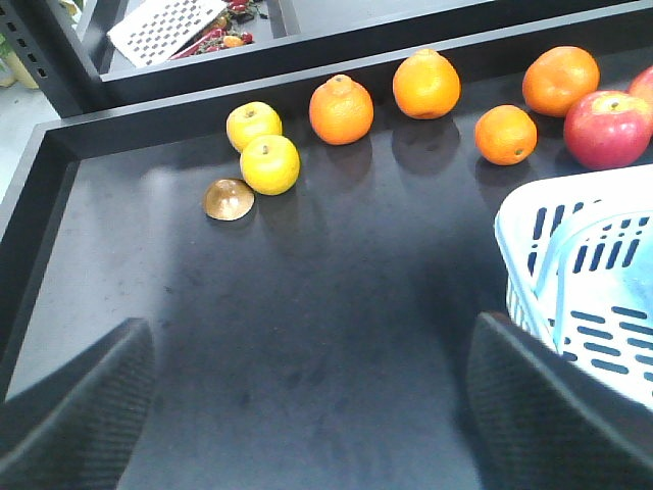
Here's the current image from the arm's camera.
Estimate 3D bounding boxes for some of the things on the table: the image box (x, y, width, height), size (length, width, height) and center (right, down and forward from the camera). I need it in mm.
- orange fruit: [474, 105, 64, 60]; [64, 55, 69]; [224, -128, 644] mm
- yellow apple: [240, 135, 60, 60]; [75, 64, 64]; [-72, -98, 678] mm

